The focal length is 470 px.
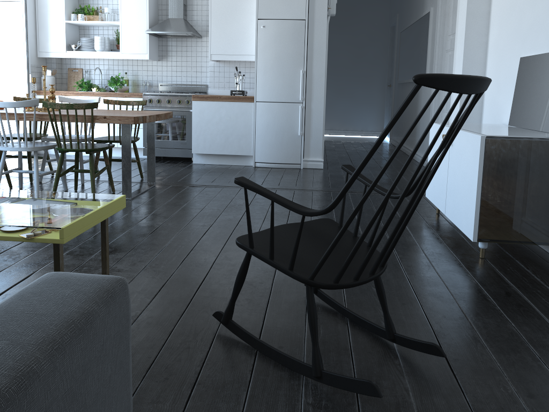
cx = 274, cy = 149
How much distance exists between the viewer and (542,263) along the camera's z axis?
8.96 ft

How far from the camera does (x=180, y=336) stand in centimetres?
182

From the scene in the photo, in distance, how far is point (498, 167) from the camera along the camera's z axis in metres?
7.06

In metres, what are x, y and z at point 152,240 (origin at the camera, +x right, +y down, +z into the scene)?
(-0.76, 0.57, 2.95)

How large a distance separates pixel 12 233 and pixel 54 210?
431 cm

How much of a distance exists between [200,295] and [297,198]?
7.03 feet

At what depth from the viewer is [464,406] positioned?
1453mm

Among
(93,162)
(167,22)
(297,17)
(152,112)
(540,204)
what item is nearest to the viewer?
(93,162)

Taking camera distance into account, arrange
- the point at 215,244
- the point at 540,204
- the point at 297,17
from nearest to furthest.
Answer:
the point at 215,244
the point at 297,17
the point at 540,204

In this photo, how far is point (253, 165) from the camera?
5.93 meters

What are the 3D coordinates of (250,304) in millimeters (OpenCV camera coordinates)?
(-106, 692, 2106)

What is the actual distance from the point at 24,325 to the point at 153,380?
30.3 inches

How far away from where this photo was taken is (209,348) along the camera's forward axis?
5.76 feet

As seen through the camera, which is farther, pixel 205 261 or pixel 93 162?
pixel 93 162

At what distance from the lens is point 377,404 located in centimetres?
145

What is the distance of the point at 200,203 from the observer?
3.98m

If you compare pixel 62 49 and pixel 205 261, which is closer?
pixel 205 261

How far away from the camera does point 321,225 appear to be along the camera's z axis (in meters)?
2.01

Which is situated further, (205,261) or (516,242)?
(516,242)

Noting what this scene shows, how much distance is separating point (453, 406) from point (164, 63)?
6.03 meters

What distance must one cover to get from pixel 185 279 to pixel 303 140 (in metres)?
3.64

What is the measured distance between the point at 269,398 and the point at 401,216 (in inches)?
27.7

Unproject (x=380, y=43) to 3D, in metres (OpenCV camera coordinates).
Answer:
(2.33, -2.32, 10.33)
